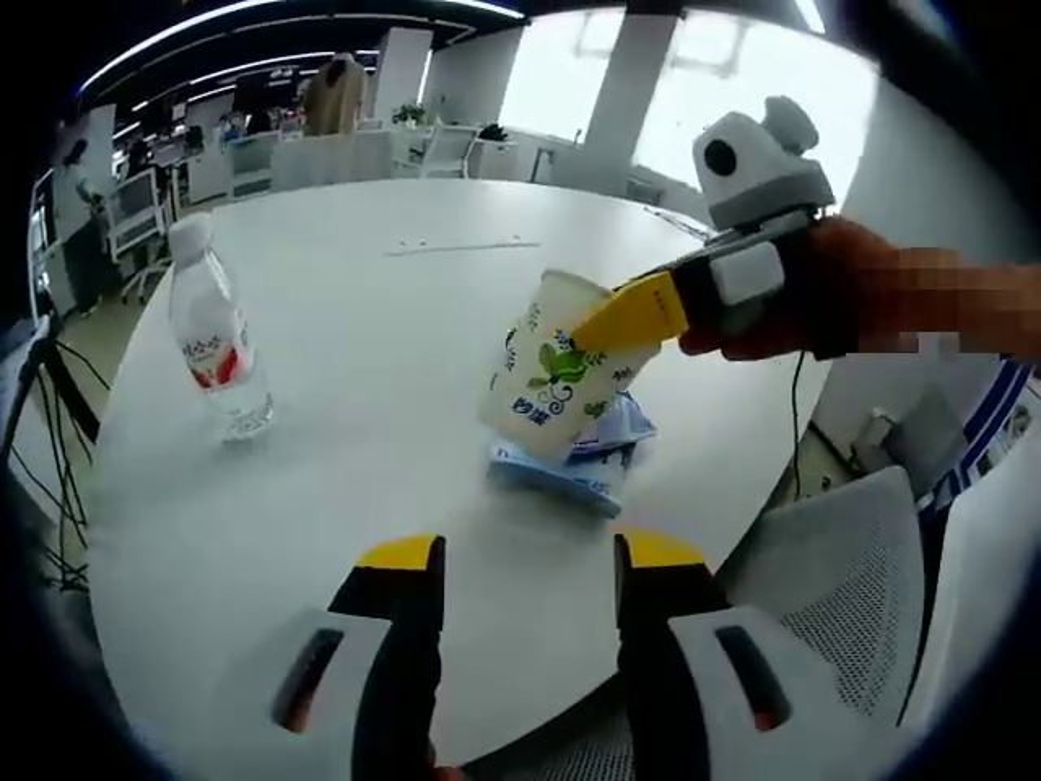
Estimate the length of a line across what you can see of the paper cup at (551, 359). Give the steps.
Physical span ≈ 5.6 cm
Edge pixels: (512, 333), (610, 399)
Apparent span = √((610 − 512)² + (399 − 333)²) = 118 px
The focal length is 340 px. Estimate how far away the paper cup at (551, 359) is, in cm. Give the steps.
Distance = focal length × physical span / apparent span = 340 × 5.6 / 118 = 16.1 cm
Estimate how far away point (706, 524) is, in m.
0.26
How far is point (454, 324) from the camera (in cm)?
37.7
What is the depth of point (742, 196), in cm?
13.9
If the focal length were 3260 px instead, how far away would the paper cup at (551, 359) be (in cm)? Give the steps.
Distance = focal length × physical span / apparent span = 3260 × 5.6 / 118 = 154.7 cm
